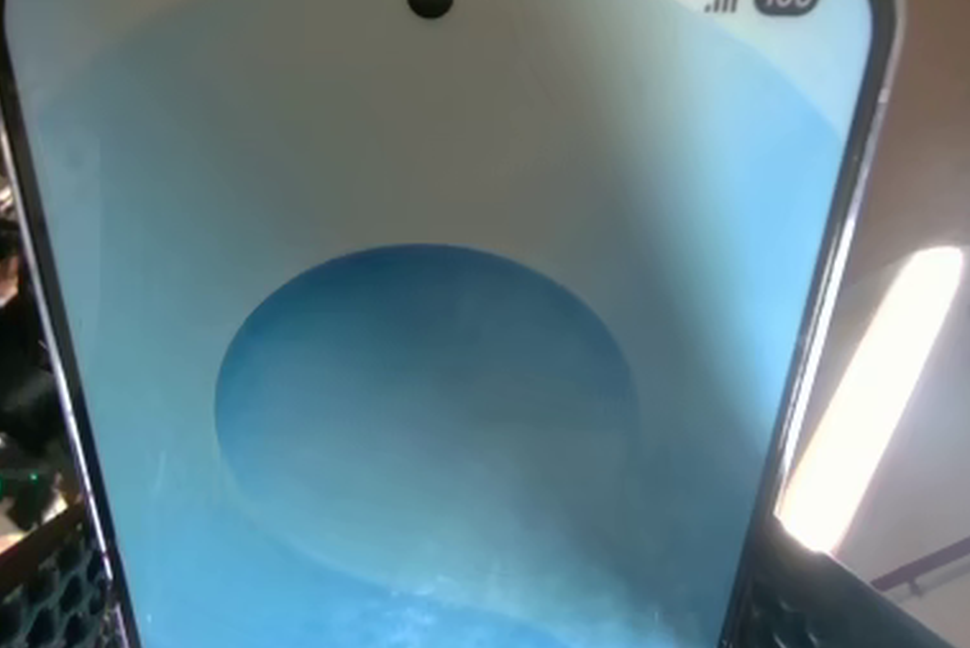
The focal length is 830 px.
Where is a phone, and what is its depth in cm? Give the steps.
Location: (436, 160)
Opposite edges: (44, 313), (825, 313)
Apparent span = 825 - 44 = 781 px
Real span: about 7.1 cm
Distance from the camera = focal length * real span / apparent span = 830 * 7.1 / 781 = 7.5 cm
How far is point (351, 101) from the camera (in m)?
0.069
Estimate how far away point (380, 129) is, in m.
0.070
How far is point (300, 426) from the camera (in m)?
0.082
